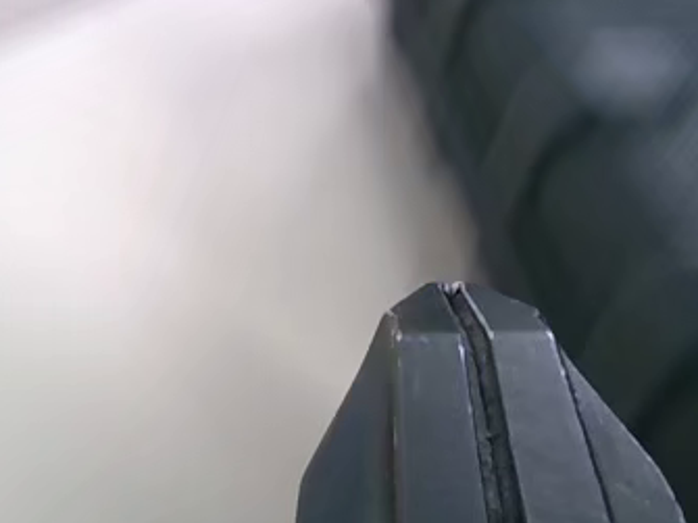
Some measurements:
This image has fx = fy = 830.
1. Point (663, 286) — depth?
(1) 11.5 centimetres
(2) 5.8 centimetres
(1)
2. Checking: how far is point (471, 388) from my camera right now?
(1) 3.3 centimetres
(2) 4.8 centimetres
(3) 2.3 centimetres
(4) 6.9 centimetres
(4)
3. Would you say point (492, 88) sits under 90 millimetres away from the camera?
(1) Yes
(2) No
(2)
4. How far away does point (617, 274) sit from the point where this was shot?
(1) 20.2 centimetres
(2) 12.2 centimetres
(2)
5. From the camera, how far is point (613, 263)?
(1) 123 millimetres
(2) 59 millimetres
(1)
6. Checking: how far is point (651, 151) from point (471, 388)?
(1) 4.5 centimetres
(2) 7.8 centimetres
(2)
